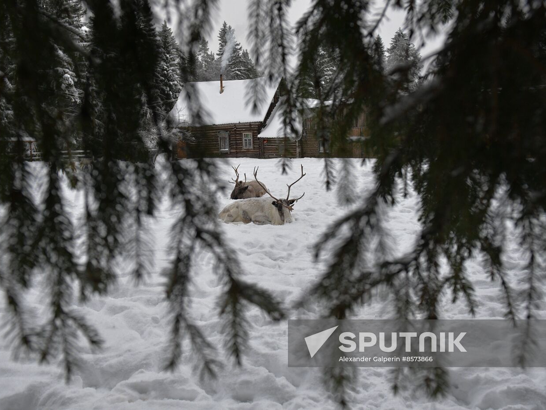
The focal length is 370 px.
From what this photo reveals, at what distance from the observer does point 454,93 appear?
0.98 metres

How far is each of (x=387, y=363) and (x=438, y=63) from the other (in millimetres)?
2591

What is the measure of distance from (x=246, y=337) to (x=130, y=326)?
9.74 feet

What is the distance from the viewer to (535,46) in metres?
1.15

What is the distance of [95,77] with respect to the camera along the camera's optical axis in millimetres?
1318

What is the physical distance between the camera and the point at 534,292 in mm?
1251

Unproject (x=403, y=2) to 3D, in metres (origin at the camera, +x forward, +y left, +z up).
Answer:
(1.76, -0.62, 0.96)

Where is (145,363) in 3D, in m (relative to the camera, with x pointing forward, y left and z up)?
(3.09, 1.08, -1.35)

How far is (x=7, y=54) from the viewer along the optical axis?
1402 millimetres

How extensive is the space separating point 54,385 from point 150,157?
2.42 m

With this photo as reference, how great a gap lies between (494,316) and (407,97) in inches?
148

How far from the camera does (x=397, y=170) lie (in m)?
1.49

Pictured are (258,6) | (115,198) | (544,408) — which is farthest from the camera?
(544,408)

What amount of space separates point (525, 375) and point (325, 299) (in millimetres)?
2851

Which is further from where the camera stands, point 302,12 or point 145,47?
point 302,12

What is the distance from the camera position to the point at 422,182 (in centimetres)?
163

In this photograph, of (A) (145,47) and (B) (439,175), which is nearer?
(B) (439,175)

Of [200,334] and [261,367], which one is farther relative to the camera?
[261,367]

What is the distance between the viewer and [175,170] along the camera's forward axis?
4.17ft

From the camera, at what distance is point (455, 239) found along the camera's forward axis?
160cm

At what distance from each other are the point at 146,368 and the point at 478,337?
303 centimetres

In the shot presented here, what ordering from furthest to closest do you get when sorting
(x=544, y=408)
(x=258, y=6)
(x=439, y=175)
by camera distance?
1. (x=544, y=408)
2. (x=258, y=6)
3. (x=439, y=175)

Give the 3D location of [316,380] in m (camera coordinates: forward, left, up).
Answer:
(2.95, -0.35, -1.41)
